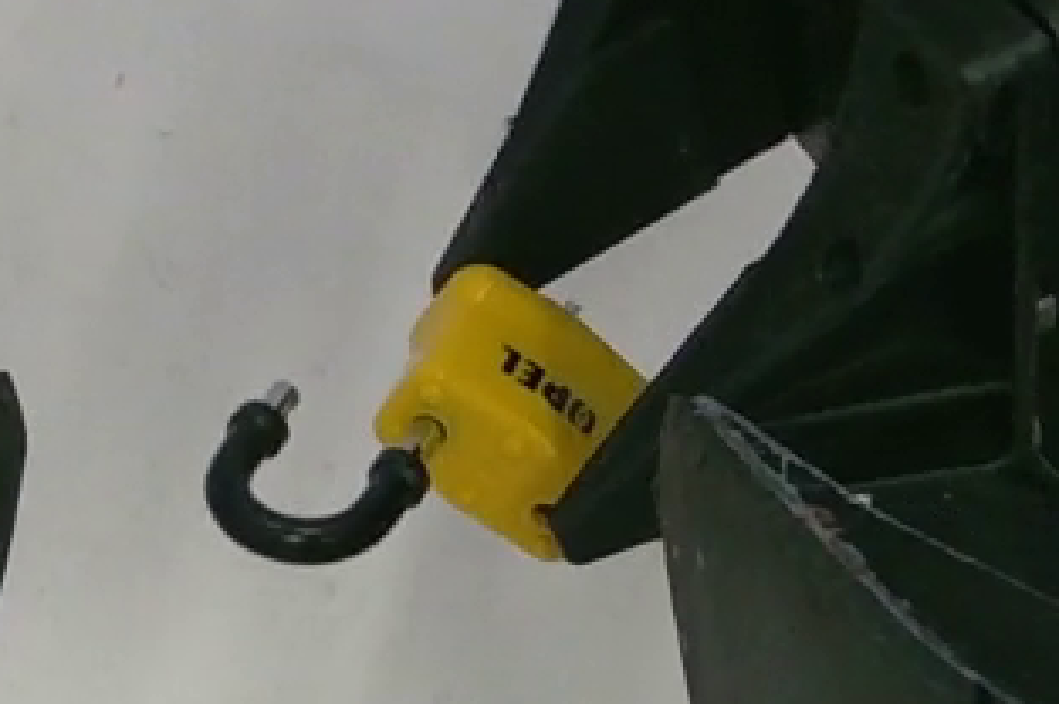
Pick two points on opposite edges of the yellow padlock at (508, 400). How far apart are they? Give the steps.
Real size: about 4.2 cm
Edges: (450, 501), (562, 308)
Apparent size = sqrt((562 - 450)^2 + (501 - 308)^2) = 223 px
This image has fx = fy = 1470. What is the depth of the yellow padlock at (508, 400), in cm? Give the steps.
Distance from the camera = focal length * real size / apparent size = 1470 * 4.2 / 223 = 27.7 cm
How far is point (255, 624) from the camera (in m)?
0.519
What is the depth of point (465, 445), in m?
0.263
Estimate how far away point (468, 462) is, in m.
0.264
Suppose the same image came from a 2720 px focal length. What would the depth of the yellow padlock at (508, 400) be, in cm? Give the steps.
Distance from the camera = focal length * real size / apparent size = 2720 * 4.2 / 223 = 51.2 cm
